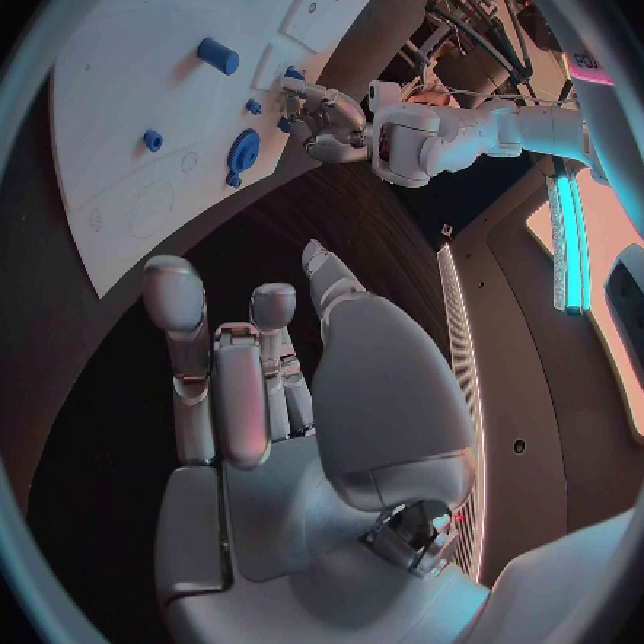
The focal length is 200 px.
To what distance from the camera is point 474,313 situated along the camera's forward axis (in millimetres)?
1468

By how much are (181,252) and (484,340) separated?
72.54 inches

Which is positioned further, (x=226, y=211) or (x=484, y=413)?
(x=484, y=413)

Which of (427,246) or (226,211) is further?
(427,246)

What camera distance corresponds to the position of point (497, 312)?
126.0 cm

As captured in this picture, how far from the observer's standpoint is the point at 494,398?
3.200 ft

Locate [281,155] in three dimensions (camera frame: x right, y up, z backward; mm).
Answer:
(-93, 309, -386)

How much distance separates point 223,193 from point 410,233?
215.3cm

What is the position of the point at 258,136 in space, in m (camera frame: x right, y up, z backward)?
(-0.095, 0.223, -0.235)

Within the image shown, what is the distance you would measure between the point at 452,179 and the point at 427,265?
1.138 m

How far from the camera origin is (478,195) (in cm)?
195.6

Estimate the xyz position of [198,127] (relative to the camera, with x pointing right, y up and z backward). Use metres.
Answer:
(-0.127, 0.161, -0.140)

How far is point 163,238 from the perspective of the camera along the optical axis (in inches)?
8.02

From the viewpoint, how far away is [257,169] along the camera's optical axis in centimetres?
32.2

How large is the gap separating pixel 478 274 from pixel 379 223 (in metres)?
1.175

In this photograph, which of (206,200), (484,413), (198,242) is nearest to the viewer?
(206,200)

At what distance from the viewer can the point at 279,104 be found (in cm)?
22.9

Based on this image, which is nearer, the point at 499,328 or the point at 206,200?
the point at 206,200

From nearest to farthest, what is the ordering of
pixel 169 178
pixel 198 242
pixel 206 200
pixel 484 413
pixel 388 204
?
1. pixel 169 178
2. pixel 206 200
3. pixel 198 242
4. pixel 484 413
5. pixel 388 204

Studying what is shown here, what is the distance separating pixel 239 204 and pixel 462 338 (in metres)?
1.792

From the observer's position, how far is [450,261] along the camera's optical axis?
82.54 inches

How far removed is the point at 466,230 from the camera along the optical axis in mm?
2135

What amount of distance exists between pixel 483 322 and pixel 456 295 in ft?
1.603
